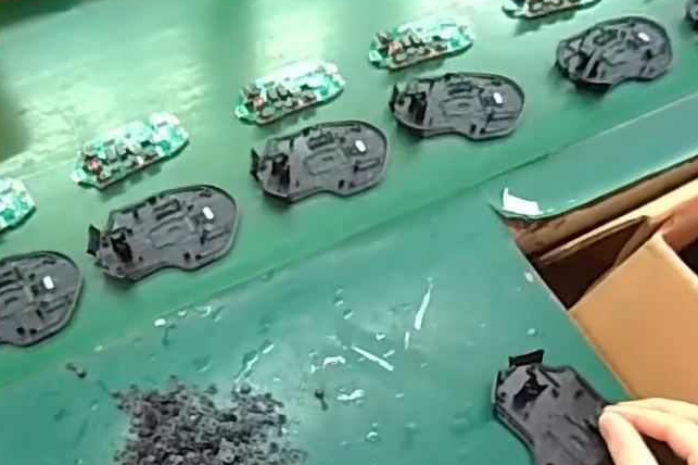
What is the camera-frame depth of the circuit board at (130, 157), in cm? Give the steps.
Edge pixels: (73, 179), (182, 126)
Actual span parallel to the image plane ≈ 10.2 cm
Apparent span = sqrt((182 - 73)^2 + (179 - 126)^2) = 121 px
Focal length ≈ 640 px
Distance from the camera = focal length * actual span / apparent span = 640 * 10.2 / 121 = 54.0 cm
